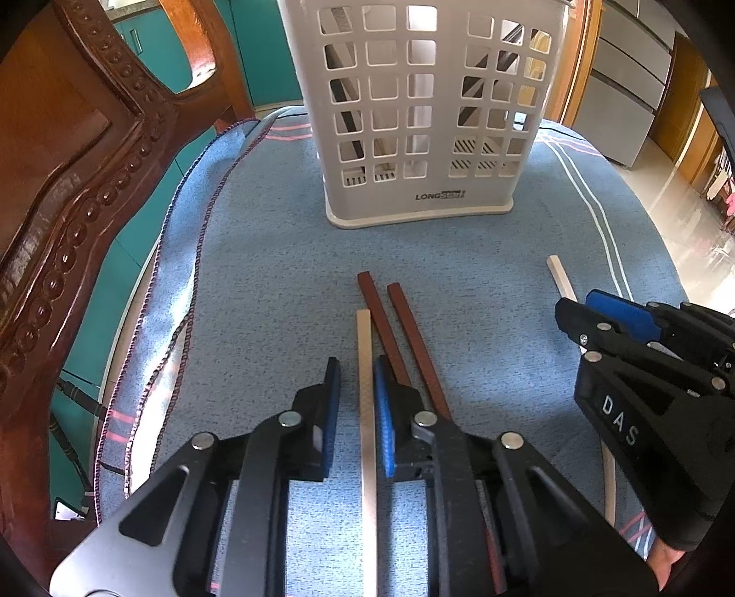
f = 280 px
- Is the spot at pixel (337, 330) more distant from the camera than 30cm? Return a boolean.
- False
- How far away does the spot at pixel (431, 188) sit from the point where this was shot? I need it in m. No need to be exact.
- 0.16m
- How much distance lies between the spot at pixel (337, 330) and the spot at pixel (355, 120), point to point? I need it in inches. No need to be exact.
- 4in
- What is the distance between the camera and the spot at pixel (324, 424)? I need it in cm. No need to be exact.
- 8cm
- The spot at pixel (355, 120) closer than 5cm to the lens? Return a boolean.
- False
